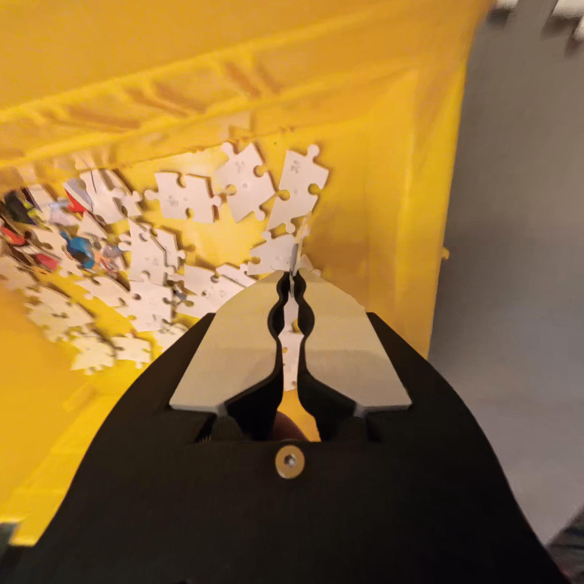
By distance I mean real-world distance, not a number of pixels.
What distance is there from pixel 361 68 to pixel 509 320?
0.584 ft

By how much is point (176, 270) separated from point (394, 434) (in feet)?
0.49

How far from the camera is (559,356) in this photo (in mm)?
172

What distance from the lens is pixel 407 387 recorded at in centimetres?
6.8

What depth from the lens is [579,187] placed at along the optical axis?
0.396 feet

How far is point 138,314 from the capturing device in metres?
0.18

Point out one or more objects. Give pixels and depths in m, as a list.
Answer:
- yellow bin [363, 189]: 0.127 m

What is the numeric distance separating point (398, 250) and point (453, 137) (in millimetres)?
38

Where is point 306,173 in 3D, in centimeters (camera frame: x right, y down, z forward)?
(0.7, -6.0, 12.5)

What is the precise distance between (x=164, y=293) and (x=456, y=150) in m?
0.18

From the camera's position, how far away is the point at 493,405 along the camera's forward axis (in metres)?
0.20

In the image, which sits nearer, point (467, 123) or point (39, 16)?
point (39, 16)

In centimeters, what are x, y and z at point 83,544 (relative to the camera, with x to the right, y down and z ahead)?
(-3.4, 4.1, 3.9)

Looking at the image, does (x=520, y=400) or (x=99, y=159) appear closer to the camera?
(x=99, y=159)

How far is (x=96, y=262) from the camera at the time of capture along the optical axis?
0.16m

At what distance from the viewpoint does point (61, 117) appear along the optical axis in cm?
6.2

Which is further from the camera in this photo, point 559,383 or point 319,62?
point 559,383

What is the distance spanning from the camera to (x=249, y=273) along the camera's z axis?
0.15 metres
